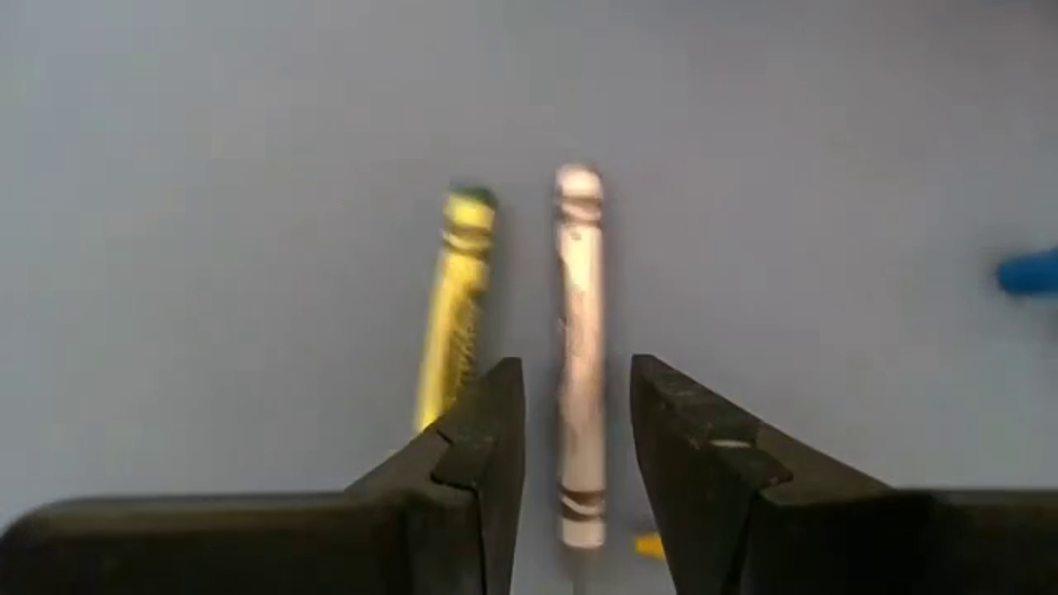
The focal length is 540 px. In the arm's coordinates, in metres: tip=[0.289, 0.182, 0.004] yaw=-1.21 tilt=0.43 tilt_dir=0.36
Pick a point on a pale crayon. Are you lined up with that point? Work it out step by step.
Pale crayon: at (577, 333)
Going straight down, the gripper lands at: (580, 388)
Gap right in the image ≈ 0.000 m
Gap up in the image ≈ 0.011 m
Image right, in the arm's axes = (cos(yaw), sin(yaw)) = (cos(-1.21), sin(-1.21)) = (0.353, -0.936)
Image up, in the arm's axes = (-sin(yaw), cos(yaw)) = (0.936, 0.353)
Move = gap right × image right + gap up × image up = 0.000 × (0.353, -0.936) + 0.011 × (0.936, 0.353) = (0.010, 0.004) m
Goal = tip + move = (0.289, 0.182) + (0.010, 0.004) = (0.299, 0.186) m
Length of the move = √(0.010² + 0.004²) = 0.011 m
Lined up (within 0.02 m)? 0.011 < 0.02, so yes
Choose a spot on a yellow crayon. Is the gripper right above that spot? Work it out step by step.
Yellow crayon: at (450, 314)
Going straight down, the gripper lands at: (580, 388)
Gap right in the image ≈ -0.025 m
Gap up in the image ≈ 0.015 m
Image right, in the arm's axes = (cos(yaw), sin(yaw)) = (cos(-1.21), sin(-1.21)) = (0.353, -0.936)
Image up, in the arm's axes = (-sin(yaw), cos(yaw)) = (0.936, 0.353)
Move = gap right × image right + gap up × image up = -0.025 × (0.353, -0.936) + 0.015 × (0.936, 0.353) = (0.005, 0.029) m
Goal = tip + move = (0.289, 0.182) + (0.005, 0.029) = (0.294, 0.211) m
Length of the move = √(0.005² + 0.029²) = 0.029 m
Lined up (within 0.02 m)? 0.029 ≥ 0.02, so no
